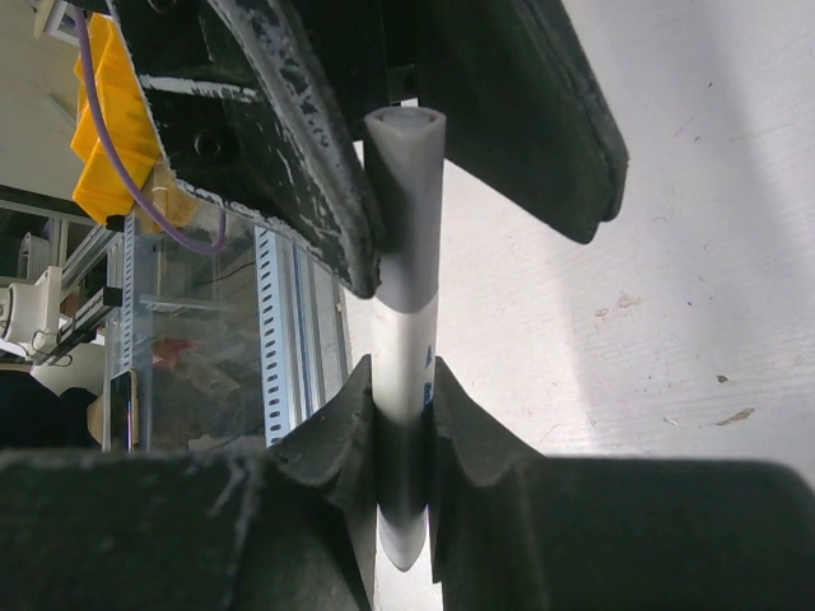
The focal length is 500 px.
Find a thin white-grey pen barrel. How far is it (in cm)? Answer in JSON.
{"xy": [405, 336], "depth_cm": 8.7}
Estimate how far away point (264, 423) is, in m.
0.454
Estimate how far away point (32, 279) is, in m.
2.300
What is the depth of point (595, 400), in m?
0.246
